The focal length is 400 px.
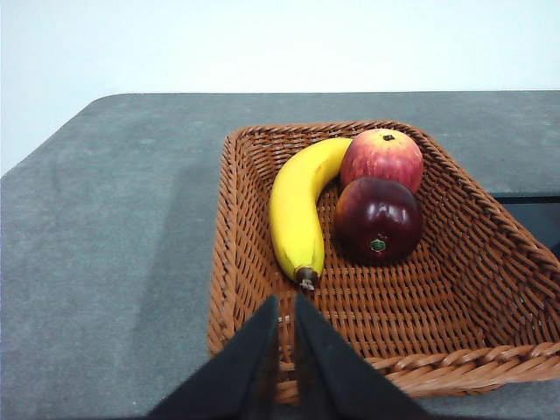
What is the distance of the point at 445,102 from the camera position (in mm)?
672

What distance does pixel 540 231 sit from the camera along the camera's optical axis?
1.171 feet

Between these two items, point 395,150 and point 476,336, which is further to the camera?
point 395,150

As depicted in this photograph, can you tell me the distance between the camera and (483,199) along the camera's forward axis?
0.29 meters

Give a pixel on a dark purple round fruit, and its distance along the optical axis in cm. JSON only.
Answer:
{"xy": [378, 220], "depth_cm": 27.6}

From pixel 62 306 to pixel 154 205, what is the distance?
138 mm

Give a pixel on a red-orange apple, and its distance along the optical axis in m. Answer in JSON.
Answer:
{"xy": [382, 157], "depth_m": 0.321}

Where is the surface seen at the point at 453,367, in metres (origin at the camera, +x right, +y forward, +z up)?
(0.071, 0.170, -0.067)

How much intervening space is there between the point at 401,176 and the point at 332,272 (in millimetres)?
98

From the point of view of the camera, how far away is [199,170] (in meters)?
0.46

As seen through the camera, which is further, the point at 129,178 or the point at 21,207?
the point at 129,178

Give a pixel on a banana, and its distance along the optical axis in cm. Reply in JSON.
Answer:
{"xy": [297, 211], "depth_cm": 29.4}

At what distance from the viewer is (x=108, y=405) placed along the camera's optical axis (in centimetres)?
22.1

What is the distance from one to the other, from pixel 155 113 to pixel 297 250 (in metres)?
0.46

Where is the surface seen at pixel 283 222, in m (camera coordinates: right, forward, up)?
(-0.002, 0.283, -0.009)

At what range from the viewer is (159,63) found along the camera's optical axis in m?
0.68

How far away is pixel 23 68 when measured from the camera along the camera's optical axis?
0.66m

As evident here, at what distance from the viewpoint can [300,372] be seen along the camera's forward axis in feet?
0.35

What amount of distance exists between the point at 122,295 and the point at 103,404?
8.6cm

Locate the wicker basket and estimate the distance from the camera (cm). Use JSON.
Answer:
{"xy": [246, 263], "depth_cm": 24.9}
